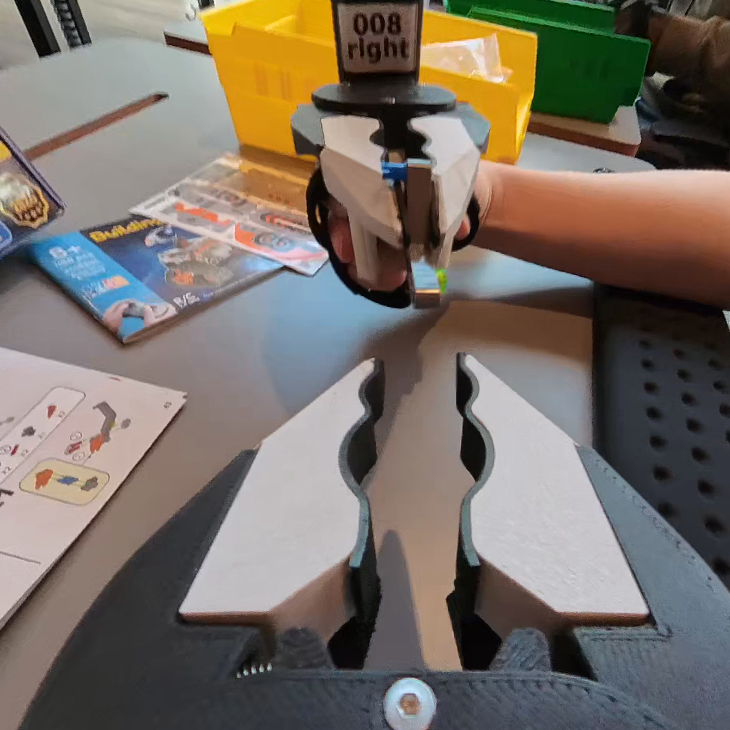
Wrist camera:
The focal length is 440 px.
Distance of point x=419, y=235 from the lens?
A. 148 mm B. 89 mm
A
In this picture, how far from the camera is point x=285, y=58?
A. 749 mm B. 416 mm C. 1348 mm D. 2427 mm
B
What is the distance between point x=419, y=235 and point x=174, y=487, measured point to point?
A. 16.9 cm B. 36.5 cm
A
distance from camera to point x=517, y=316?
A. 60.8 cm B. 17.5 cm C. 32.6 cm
C
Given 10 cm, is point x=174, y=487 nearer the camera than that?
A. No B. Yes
A
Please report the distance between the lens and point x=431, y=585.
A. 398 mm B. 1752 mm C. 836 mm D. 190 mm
D
